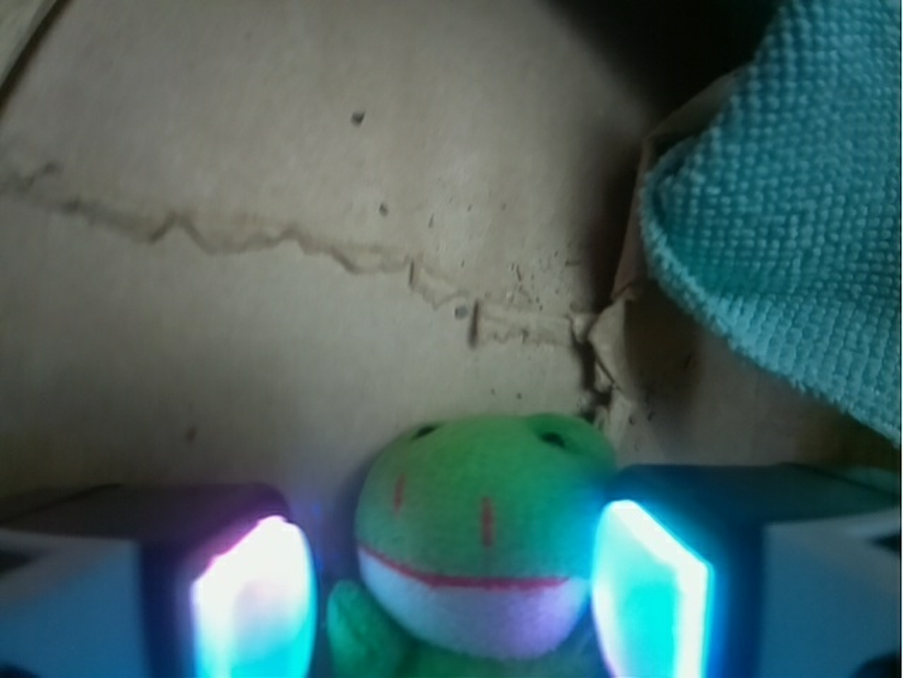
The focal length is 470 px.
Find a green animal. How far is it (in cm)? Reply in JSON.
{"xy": [477, 509], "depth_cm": 6.8}
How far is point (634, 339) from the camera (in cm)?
10.2
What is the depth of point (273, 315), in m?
0.075
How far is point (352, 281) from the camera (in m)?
0.081
